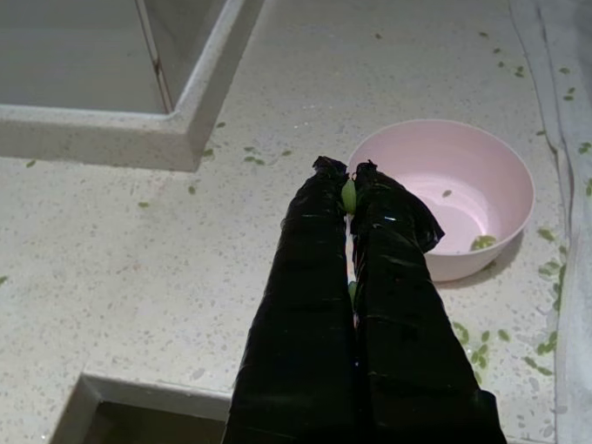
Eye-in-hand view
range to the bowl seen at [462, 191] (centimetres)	42.0
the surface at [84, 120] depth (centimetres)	43.3
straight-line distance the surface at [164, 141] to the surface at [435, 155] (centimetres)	20.5
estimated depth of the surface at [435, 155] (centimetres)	42.3
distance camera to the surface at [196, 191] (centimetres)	43.7
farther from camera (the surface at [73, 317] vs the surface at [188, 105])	surface at [188, 105]
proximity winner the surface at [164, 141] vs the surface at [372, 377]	surface at [372, 377]
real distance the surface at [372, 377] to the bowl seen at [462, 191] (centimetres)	36.0
